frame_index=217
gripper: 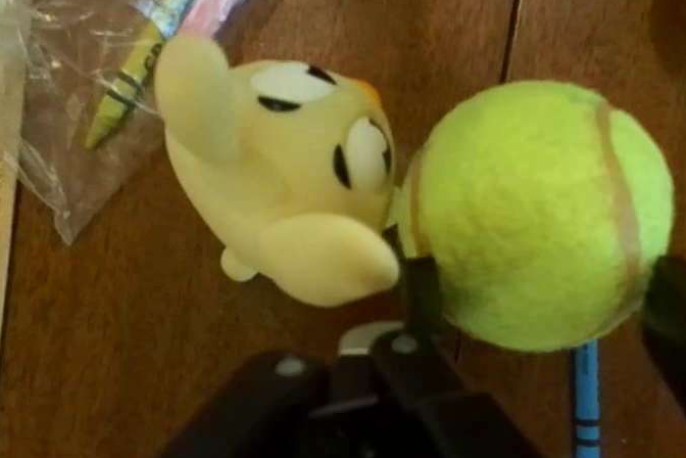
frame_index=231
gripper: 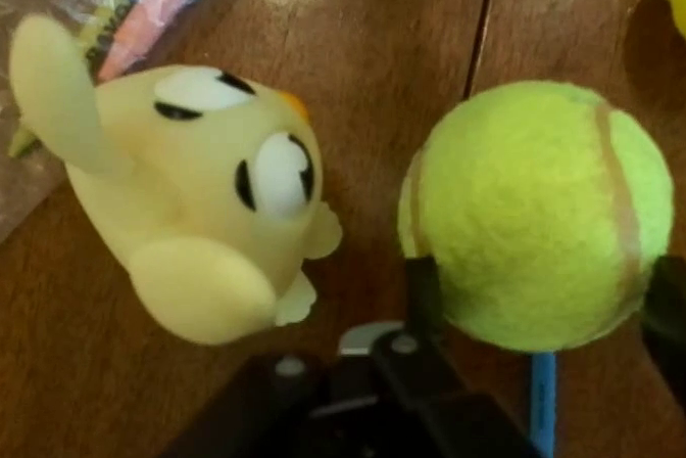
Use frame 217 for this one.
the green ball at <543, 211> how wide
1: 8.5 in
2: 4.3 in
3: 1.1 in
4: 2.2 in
4
